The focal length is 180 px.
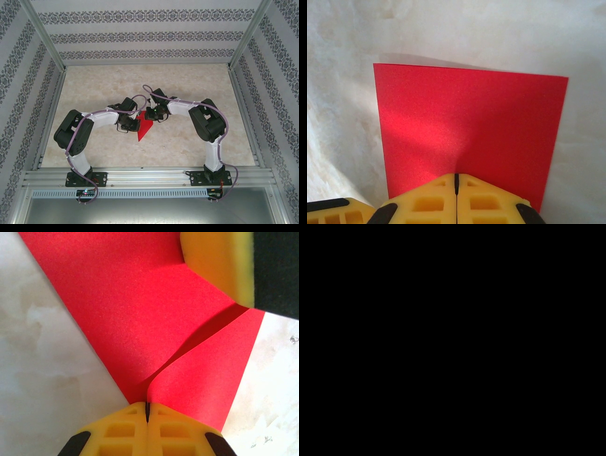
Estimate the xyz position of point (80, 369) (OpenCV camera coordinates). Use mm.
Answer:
(-28, 10, 79)

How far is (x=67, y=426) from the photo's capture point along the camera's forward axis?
0.08 metres

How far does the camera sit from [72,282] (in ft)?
0.23

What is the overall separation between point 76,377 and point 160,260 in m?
0.06

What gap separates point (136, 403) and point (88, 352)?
0.111 ft

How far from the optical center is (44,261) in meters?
0.06

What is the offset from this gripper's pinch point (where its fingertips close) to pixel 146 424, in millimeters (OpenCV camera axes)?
(-1, -4, -24)

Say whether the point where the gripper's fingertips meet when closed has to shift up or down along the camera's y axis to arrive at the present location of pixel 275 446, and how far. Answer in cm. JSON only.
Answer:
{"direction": "down", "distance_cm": 5.0}

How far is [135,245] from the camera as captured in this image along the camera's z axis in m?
0.07

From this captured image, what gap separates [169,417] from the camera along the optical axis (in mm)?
75

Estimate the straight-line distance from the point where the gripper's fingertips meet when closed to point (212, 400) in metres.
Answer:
0.04

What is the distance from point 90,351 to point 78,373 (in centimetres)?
1.1

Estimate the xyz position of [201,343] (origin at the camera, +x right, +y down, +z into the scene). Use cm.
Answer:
(2.9, -0.1, 9.8)

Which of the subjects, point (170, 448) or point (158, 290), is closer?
point (170, 448)

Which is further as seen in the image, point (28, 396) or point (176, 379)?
point (176, 379)

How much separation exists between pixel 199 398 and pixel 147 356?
4.3 centimetres

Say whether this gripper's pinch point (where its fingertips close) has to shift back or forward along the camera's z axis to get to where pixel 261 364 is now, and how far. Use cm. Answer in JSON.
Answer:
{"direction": "forward", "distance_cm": 2.8}

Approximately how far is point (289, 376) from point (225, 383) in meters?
0.06

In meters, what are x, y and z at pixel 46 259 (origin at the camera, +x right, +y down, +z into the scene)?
(-0.035, -0.030, 0.064)

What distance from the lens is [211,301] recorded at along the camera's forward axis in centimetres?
9.4

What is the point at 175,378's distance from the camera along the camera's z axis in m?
0.10

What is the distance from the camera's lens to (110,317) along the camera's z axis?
0.255ft

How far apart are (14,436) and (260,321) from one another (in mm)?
138

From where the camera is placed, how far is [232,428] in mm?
126
